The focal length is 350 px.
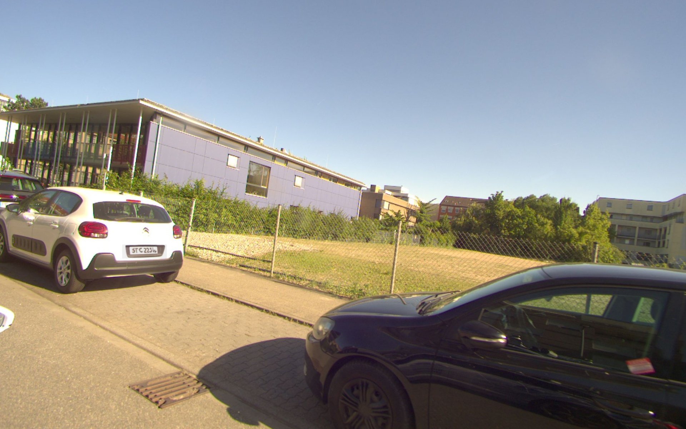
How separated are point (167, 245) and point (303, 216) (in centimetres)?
1617

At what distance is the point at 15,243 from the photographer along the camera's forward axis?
5.86m

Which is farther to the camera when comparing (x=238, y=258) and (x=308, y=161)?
(x=308, y=161)

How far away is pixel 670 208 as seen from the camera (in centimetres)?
7969

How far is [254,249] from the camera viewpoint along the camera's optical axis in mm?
11433

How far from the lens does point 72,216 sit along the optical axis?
205 inches

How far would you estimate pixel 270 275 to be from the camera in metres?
8.14

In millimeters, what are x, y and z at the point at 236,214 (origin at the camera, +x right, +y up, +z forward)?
(-5314, 445, 17319)

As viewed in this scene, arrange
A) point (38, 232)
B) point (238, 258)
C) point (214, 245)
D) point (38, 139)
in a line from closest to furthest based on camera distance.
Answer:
point (38, 232) → point (238, 258) → point (214, 245) → point (38, 139)

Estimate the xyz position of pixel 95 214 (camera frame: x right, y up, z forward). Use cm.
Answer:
(-360, 13, 510)

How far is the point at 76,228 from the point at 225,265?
400 centimetres

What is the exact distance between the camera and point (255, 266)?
911 centimetres

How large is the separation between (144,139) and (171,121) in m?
3.86

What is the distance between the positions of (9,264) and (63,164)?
1328 inches

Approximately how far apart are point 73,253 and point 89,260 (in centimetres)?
23

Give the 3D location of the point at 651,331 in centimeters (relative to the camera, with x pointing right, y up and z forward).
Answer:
(234, -78, 269)

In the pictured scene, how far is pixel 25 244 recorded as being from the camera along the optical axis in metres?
5.61

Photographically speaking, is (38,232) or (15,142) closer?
(38,232)

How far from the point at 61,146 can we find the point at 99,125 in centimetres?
350

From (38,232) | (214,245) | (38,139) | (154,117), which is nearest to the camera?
(38,232)

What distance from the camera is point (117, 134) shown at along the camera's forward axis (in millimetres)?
28981

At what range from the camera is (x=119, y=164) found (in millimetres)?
24701
